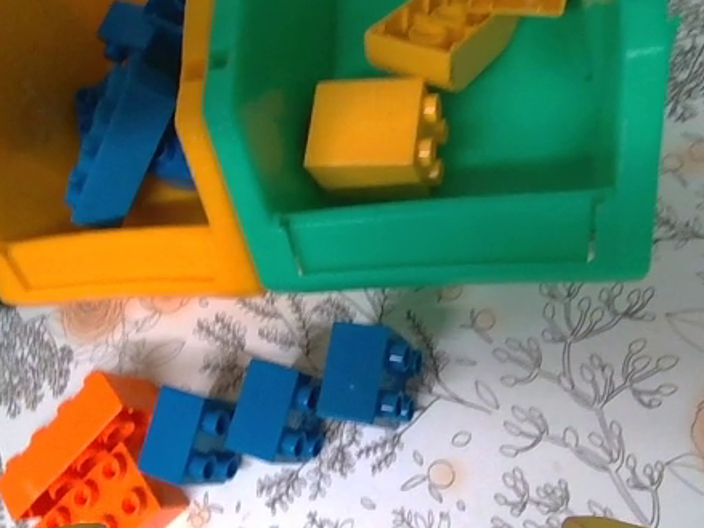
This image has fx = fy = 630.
Can you tell how far the surface at (550, 519) is from the camera? Answer in meters. Number only. 0.194
Range to the surface at (50, 159)? Answer in meters. Number only. 0.271
camera to the surface at (21, 182) distance pls
Answer in meters. Number only. 0.255
Q: distance between the surface at (505, 203) and the surface at (550, 519)? Answer in meters. Number only. 0.100
Assess if the surface at (544, 113) is at a larger distance from the camera than the surface at (635, 352). True or false? True
Depth comparison between the surface at (505, 203) and the surface at (133, 342): which is farther? surface at (133, 342)
